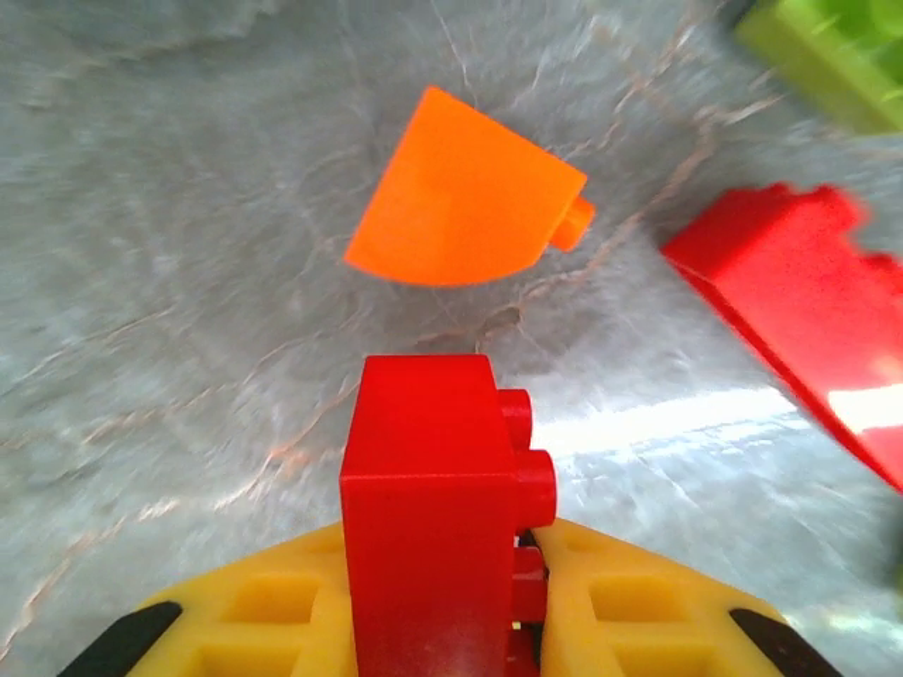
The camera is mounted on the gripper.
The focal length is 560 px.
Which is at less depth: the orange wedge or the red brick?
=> the red brick
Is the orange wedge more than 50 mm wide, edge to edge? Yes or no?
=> no
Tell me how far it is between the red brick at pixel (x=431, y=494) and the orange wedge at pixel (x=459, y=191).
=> 51 mm
